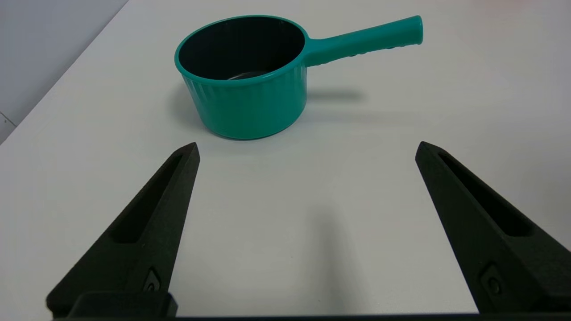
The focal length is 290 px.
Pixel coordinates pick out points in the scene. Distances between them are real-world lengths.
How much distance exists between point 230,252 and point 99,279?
0.127 meters

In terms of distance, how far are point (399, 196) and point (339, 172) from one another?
0.154ft

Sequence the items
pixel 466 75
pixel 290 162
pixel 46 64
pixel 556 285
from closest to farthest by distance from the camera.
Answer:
pixel 556 285
pixel 290 162
pixel 466 75
pixel 46 64

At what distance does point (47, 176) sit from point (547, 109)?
0.439 metres

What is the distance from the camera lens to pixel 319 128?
0.259 meters

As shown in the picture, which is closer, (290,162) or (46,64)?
(290,162)

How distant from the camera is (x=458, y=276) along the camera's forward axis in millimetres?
165

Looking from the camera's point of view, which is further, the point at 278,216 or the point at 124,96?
the point at 124,96

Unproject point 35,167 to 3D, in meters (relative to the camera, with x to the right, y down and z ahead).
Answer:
(-0.226, 0.003, 0.253)

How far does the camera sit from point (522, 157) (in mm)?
218

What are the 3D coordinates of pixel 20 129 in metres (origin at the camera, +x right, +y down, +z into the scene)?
(-0.277, -0.036, 0.293)

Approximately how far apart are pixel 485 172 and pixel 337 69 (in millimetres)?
181

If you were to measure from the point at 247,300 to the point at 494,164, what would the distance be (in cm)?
20.2

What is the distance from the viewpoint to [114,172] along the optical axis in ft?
0.796

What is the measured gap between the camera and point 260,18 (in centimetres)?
27.3

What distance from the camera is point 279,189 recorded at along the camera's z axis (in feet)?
0.711

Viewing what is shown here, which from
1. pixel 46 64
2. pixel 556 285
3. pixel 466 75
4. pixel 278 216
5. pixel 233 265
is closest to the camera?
pixel 556 285

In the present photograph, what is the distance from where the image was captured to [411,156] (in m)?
0.228

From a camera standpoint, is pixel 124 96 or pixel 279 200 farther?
pixel 124 96

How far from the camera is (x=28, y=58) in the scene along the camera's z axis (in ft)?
1.076

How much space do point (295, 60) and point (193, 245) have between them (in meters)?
0.152

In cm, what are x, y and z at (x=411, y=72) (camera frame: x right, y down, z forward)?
(12.9, -9.8, 30.5)

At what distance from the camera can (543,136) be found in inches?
9.08
